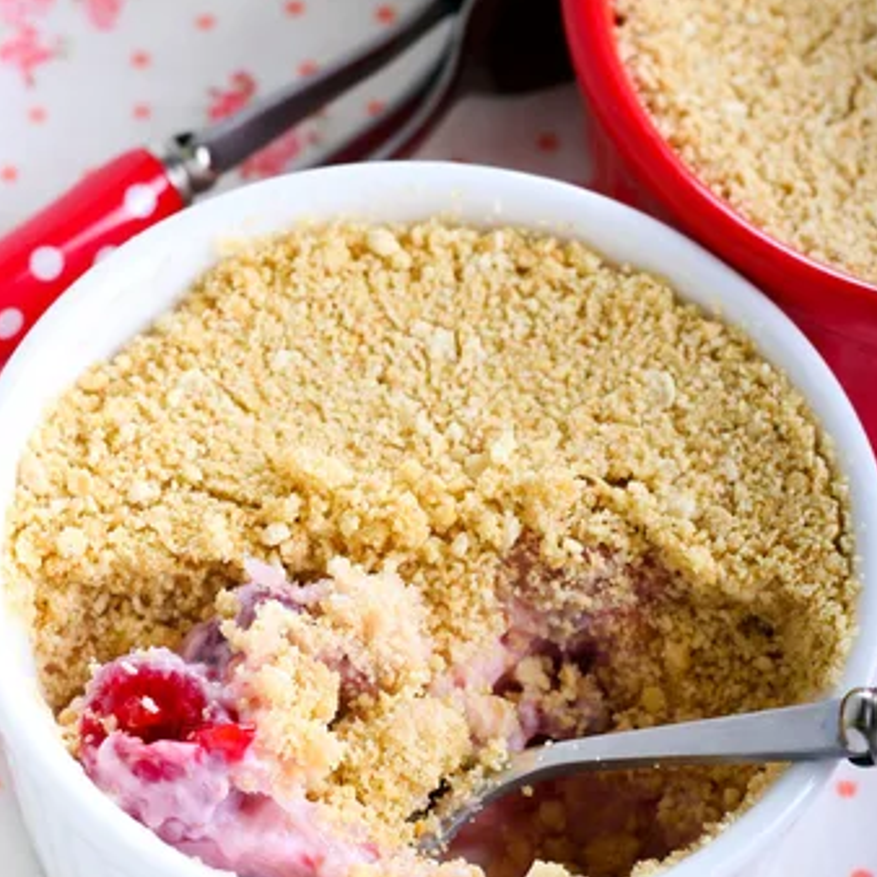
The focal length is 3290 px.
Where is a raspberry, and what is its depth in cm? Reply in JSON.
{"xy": [162, 709], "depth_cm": 34.5}
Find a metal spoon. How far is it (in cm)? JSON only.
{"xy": [476, 35], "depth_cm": 42.6}
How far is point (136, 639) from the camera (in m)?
0.360
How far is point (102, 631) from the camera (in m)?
0.361
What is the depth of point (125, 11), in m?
0.452
